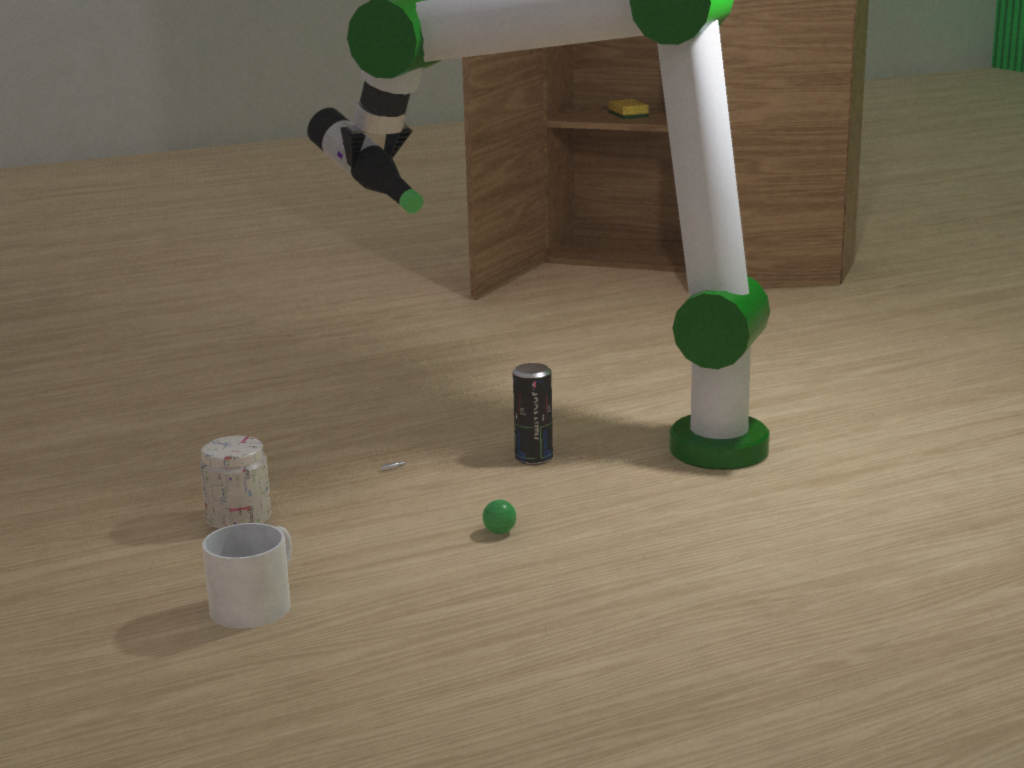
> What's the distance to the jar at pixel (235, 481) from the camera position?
~1.82 m
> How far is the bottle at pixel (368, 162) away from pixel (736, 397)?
~0.62 m
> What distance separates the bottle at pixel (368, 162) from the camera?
~2.09 m
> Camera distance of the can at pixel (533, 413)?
~2.00 m
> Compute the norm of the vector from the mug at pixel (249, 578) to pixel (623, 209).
~1.71 m
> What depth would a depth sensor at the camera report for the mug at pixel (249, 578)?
~1.60 m
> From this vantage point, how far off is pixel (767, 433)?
~2.03 m
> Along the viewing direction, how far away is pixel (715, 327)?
~1.94 m
